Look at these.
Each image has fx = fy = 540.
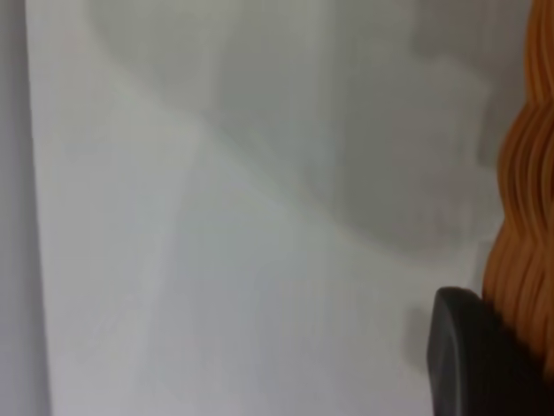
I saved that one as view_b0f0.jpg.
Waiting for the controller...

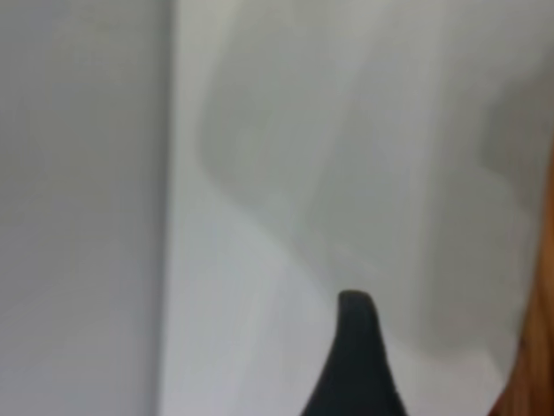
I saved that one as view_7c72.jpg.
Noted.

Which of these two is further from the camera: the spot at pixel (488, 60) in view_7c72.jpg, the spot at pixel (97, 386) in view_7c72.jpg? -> Probably the spot at pixel (97, 386) in view_7c72.jpg.
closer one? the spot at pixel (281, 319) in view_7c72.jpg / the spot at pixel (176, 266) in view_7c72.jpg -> Should be the spot at pixel (281, 319) in view_7c72.jpg.
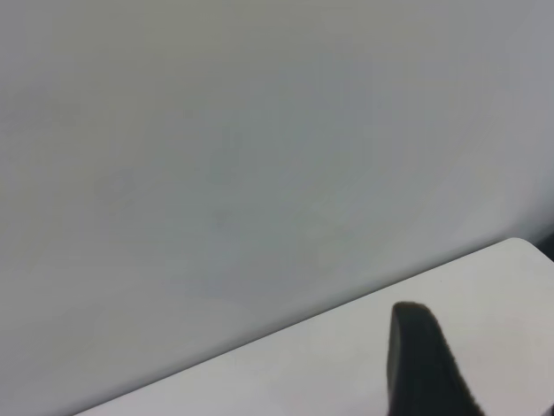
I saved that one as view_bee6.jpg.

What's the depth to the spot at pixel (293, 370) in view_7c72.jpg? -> Somewhere near 28.6 centimetres.
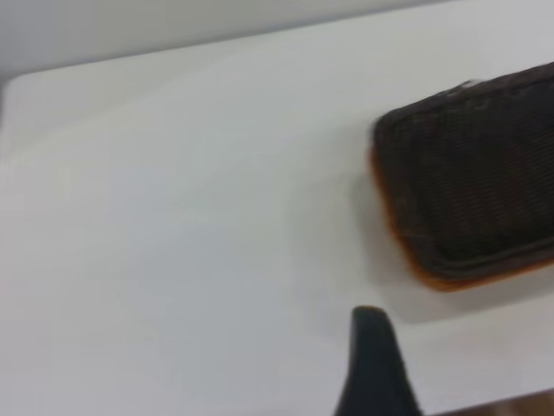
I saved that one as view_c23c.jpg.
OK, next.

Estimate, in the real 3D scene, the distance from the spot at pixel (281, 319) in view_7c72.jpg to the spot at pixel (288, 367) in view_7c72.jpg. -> It comes to 2.5 centimetres.
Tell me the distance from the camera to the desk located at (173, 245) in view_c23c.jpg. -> Approximately 65.8 centimetres.
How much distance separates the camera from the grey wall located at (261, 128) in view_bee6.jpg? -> 42.3 centimetres.
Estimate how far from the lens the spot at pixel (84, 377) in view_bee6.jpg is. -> 53.9 centimetres or so.
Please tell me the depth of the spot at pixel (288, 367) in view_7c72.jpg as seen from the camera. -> Approximately 28.9 centimetres.
